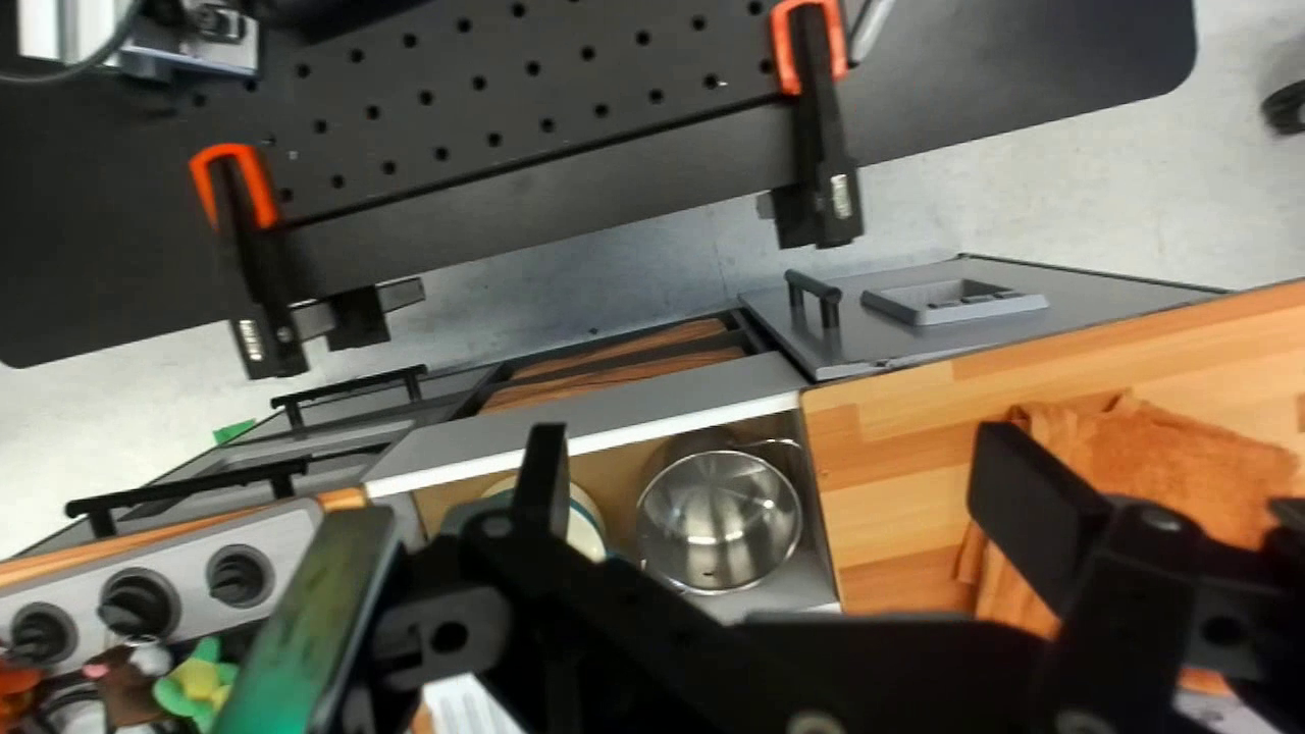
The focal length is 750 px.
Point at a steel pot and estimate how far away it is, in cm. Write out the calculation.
Pixel: (718, 520)
Opposite edges: (636, 538), (800, 504)
Span in the image = √((800 − 636)² + (538 − 504)²) = 167 px
Real span ≈ 13.2 cm
Depth = focal length × real span ÷ span in the image = 750 × 13.2 ÷ 167 = 59.3 cm
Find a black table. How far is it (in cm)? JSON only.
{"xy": [612, 173], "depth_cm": 37.4}
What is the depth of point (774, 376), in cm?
60.4
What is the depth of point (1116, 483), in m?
0.523
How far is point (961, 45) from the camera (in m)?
0.372
